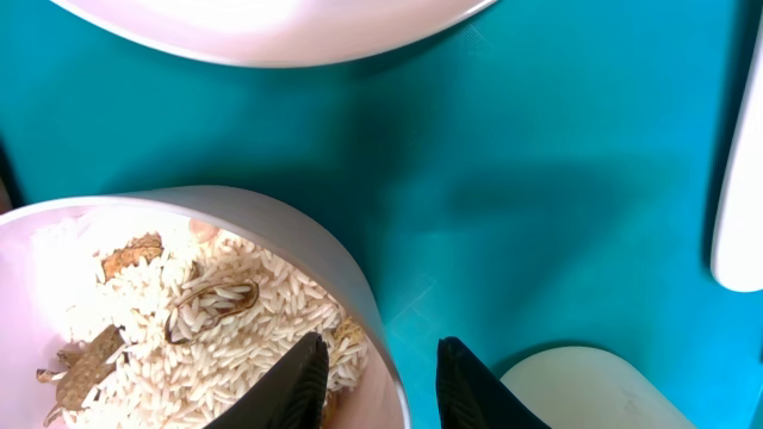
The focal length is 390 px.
What's the spacing between the jaw tips and the round pale pink bowl at (32, 399)? A rough figure will do. Tell me briefly.
The round pale pink bowl at (32, 399) is located 4 in from the end effector's fingertips.
